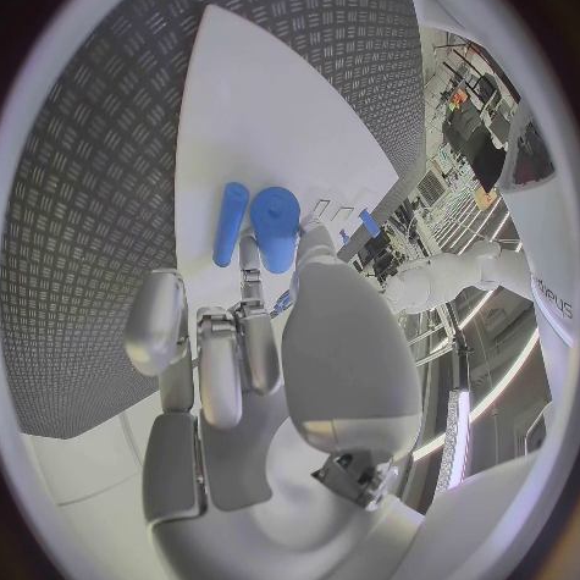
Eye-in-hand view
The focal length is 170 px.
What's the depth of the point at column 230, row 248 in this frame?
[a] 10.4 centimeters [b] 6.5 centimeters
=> a
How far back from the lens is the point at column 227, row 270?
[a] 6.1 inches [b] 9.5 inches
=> a
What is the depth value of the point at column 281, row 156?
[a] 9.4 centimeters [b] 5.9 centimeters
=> a
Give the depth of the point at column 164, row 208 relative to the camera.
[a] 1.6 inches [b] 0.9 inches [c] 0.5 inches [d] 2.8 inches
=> d
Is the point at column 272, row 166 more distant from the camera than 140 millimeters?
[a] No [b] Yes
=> a
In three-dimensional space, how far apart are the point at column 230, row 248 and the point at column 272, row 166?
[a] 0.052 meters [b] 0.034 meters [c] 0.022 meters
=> a
